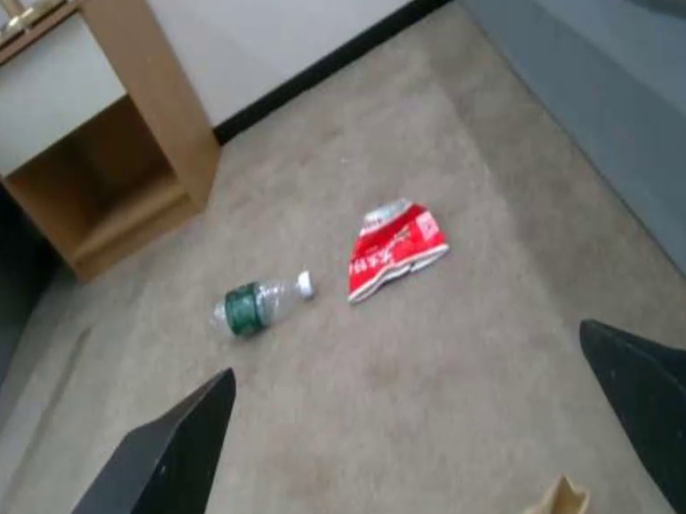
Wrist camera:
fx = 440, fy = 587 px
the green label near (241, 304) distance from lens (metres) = 0.71
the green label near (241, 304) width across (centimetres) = 5
